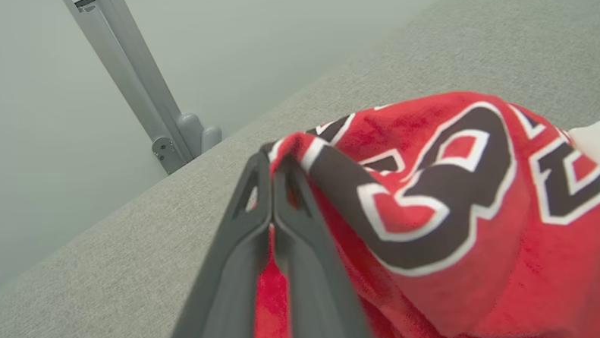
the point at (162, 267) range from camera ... 0.266 meters
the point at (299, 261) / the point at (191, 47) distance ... 0.580 meters
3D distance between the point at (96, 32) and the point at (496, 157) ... 0.530 meters
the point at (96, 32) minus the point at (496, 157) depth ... 0.364 meters
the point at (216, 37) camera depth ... 0.599 meters
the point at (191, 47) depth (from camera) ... 0.581 meters
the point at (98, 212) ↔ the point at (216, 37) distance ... 0.358 meters
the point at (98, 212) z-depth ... 0.600 meters
